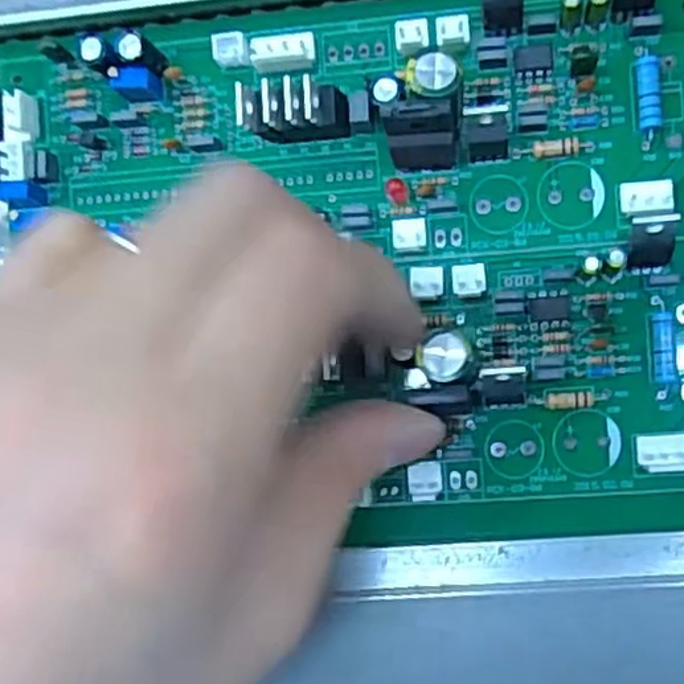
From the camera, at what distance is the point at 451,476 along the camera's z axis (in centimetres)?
20.2

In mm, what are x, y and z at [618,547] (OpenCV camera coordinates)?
(64, 48, 187)

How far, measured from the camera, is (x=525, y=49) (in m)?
0.203

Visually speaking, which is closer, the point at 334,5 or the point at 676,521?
the point at 676,521

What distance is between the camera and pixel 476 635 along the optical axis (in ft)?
0.613

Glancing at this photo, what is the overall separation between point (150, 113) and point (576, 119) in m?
0.107

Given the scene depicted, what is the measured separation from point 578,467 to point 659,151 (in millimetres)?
78

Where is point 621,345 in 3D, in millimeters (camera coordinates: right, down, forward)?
(67, 1, 196)

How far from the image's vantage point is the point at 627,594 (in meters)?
0.182

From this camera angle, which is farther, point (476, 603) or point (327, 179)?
point (327, 179)

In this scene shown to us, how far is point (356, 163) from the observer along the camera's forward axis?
213 millimetres

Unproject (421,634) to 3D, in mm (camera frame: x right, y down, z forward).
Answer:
(18, 68, 190)

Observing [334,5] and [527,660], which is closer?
[527,660]

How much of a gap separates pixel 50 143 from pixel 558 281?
0.443 feet

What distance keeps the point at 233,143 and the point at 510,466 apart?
107 millimetres

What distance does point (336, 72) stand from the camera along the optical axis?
0.709ft

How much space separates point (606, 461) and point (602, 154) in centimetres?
7.4

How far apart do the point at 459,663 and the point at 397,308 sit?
87mm

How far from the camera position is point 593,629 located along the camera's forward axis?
0.597ft

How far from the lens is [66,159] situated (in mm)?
227

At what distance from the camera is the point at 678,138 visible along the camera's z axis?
197mm
